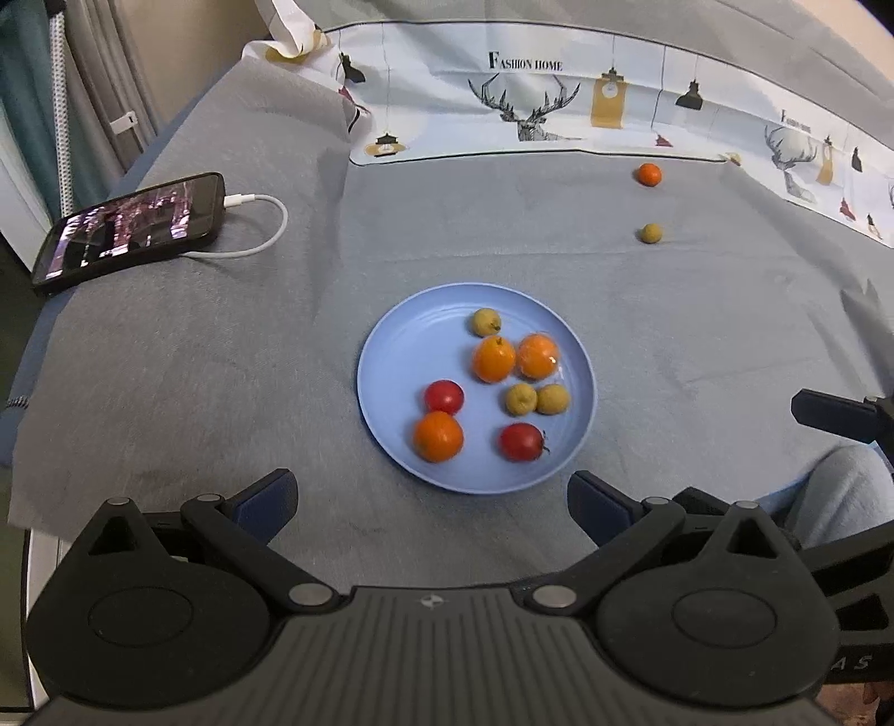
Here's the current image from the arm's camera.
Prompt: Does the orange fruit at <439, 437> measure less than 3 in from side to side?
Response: Yes.

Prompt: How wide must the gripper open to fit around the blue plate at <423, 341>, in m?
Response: 0.198 m.

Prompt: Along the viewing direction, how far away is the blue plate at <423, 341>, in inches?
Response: 14.6 in.

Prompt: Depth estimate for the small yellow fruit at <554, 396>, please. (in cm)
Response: 33.4 cm.

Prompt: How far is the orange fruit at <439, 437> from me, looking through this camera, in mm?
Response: 300 mm.

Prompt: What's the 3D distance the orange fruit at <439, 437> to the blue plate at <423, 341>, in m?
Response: 0.105 m.

